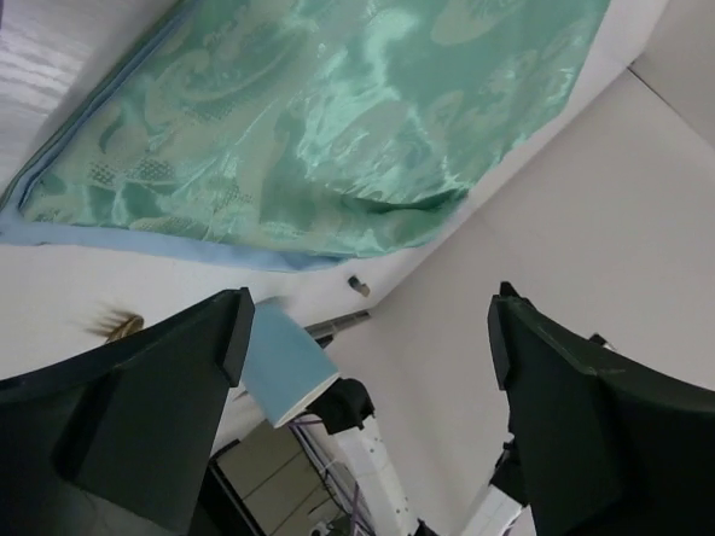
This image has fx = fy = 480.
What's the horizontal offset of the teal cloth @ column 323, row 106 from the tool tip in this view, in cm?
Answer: Left by 3.1 cm.
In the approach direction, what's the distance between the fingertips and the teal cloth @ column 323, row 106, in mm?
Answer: 148 mm.
